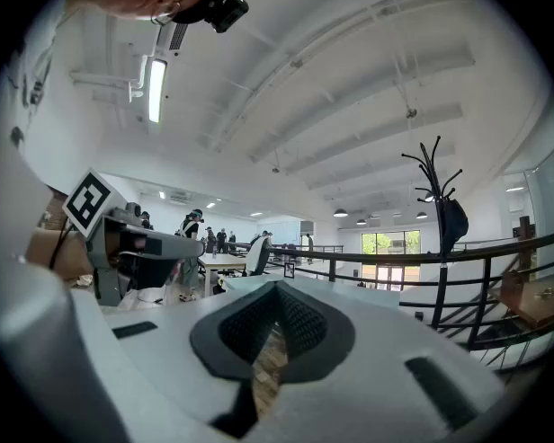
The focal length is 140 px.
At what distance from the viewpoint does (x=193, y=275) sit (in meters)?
1.928

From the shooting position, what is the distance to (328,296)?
82.9cm

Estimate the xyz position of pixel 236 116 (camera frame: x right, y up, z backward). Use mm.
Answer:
(-797, 2071, -2185)

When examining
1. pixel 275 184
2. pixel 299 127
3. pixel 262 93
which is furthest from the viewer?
pixel 275 184

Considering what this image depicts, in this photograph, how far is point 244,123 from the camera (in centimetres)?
240.6

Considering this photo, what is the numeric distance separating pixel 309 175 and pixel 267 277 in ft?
15.306

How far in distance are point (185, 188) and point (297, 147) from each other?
3.242 m

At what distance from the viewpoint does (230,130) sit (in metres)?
2.529

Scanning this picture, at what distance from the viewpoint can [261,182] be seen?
4.400 m

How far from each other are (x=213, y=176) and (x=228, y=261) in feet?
8.218

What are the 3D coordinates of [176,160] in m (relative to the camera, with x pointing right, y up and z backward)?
(-2.560, 1.529, -2.784)

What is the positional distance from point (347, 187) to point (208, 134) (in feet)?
17.706

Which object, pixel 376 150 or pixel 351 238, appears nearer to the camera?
pixel 376 150

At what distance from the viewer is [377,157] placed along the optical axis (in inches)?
133.98

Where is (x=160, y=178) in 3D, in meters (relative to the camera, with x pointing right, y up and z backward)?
(-2.808, 1.006, -2.568)

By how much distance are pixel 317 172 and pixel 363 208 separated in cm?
360.9

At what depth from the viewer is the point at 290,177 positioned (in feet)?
16.962

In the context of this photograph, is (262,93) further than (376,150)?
No

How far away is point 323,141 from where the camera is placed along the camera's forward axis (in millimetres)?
3255

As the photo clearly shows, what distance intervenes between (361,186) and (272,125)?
4310mm

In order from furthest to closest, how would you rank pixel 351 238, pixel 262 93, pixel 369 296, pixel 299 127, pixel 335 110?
pixel 351 238 → pixel 299 127 → pixel 335 110 → pixel 262 93 → pixel 369 296

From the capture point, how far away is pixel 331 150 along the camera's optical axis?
11.598ft

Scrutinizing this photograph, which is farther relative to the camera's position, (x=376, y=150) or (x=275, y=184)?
(x=275, y=184)
